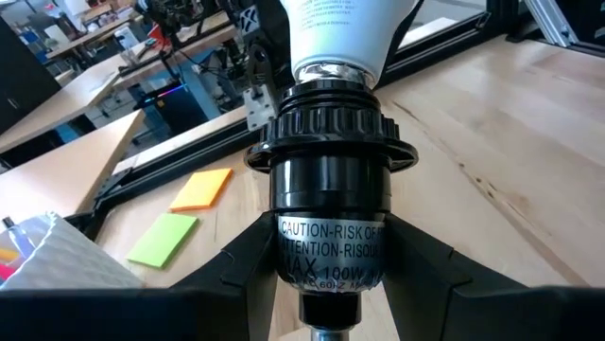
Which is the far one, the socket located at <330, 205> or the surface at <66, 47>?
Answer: The surface at <66, 47>
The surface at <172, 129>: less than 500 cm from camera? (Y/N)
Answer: Y
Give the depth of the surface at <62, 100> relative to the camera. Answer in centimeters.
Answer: 209.8 cm
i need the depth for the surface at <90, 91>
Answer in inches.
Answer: 77.7 in
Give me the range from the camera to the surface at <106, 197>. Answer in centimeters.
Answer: 52.4 cm
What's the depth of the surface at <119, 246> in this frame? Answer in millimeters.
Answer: 430 mm
